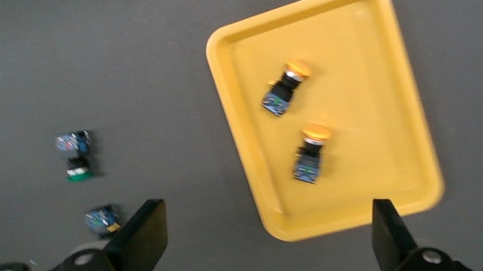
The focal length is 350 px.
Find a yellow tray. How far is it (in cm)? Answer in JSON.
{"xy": [342, 31], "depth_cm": 50.6}
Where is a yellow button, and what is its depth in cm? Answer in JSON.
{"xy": [316, 132], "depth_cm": 52.0}
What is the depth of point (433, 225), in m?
0.528
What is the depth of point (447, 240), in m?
0.529
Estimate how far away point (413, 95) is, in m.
0.484
